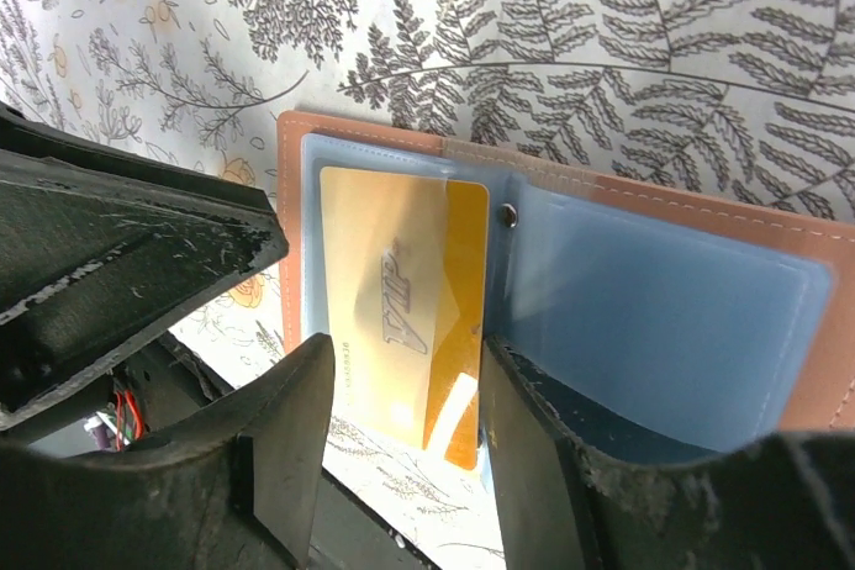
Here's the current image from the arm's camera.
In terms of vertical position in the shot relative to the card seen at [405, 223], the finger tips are further down.
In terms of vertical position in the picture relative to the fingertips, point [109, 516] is further down.
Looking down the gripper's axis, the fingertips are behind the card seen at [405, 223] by 2.0 cm.
